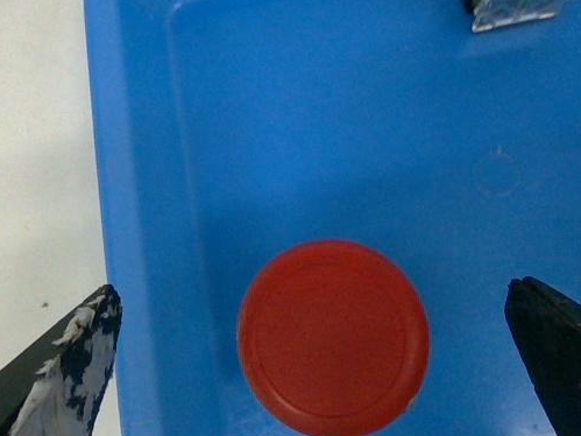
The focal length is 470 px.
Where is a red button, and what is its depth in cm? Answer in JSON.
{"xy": [332, 337], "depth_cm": 8.9}
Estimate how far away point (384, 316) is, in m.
0.09
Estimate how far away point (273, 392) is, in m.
0.09
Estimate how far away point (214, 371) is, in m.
0.16
